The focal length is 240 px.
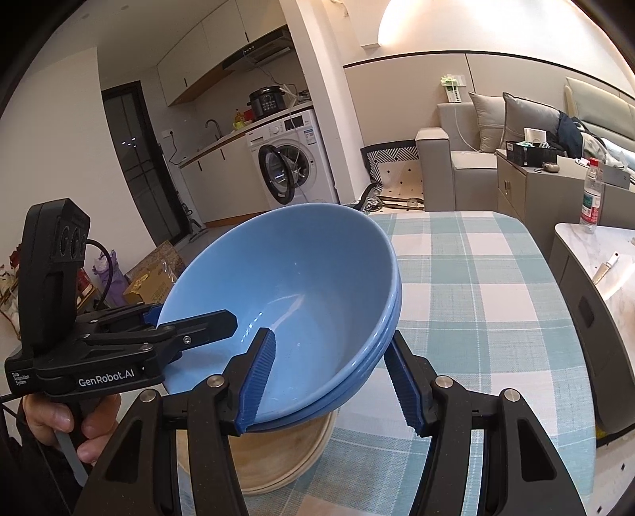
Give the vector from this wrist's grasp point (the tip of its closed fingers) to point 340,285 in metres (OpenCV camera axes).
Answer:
(0.007, -0.028, 0.050)

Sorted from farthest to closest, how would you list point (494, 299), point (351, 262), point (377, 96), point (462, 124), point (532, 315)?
point (377, 96) → point (462, 124) → point (494, 299) → point (532, 315) → point (351, 262)

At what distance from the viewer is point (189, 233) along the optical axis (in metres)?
2.462

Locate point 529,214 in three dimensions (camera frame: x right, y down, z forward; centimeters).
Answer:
(64.4, -19.2, 56.4)

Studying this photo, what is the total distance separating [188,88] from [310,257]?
9.185ft

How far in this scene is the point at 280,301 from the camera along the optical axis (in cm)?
20.4

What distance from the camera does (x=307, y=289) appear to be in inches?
7.82

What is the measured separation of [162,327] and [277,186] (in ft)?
5.919

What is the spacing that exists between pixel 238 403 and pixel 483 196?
1.439 metres

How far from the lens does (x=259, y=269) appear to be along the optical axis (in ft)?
0.675

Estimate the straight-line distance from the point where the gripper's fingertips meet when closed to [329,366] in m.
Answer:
0.026

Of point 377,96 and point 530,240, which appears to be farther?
point 377,96

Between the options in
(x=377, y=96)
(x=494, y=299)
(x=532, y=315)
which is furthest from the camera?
(x=377, y=96)

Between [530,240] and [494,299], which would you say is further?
[530,240]

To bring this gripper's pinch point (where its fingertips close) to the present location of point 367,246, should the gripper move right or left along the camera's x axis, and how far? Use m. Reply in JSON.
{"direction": "right", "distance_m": 0.024}

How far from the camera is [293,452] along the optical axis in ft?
0.538

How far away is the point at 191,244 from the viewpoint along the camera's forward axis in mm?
2390

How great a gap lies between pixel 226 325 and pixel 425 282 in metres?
0.277

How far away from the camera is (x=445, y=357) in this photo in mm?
227

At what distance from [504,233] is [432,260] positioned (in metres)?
0.174

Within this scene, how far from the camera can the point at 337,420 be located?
202mm

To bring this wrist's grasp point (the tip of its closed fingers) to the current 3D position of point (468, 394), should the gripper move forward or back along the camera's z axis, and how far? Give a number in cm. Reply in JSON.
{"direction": "back", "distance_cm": 6.4}

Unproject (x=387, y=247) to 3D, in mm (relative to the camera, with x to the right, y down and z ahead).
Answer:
(32, -15, 132)

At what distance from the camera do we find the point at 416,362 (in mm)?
88

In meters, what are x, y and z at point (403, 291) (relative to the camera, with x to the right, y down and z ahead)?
(0.103, 0.024, 0.327)

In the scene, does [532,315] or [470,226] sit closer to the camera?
[532,315]

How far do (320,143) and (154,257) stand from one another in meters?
1.456
